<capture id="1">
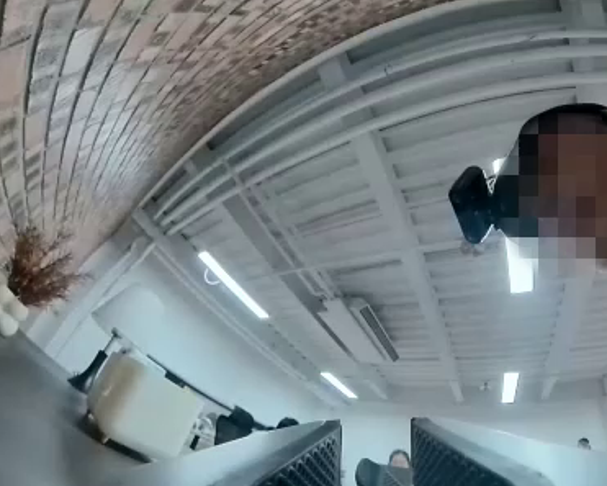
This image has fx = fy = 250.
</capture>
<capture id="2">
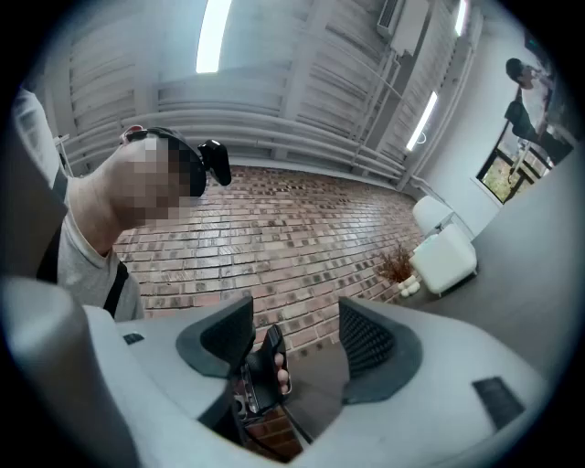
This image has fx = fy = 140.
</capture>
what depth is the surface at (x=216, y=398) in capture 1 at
The camera is 3.80 metres from the surface at (x=216, y=398) in capture 1.
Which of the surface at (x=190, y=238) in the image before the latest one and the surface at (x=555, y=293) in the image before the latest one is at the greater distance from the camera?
The surface at (x=190, y=238) in the image before the latest one is deeper.
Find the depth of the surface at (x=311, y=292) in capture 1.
Maybe 3.26 metres.
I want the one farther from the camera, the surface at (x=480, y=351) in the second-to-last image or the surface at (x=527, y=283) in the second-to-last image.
Looks like the surface at (x=480, y=351) in the second-to-last image.
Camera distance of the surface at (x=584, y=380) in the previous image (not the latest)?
Estimated at 1.96 metres.
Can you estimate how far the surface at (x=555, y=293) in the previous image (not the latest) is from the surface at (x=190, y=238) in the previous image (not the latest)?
roughly 4.93 metres
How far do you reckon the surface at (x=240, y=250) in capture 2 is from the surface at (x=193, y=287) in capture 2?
About 0.27 metres apart.
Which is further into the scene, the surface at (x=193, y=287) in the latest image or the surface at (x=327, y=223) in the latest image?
The surface at (x=327, y=223) in the latest image, I'd say.
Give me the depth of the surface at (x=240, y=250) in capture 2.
The camera is 0.65 metres from the surface at (x=240, y=250) in capture 2.
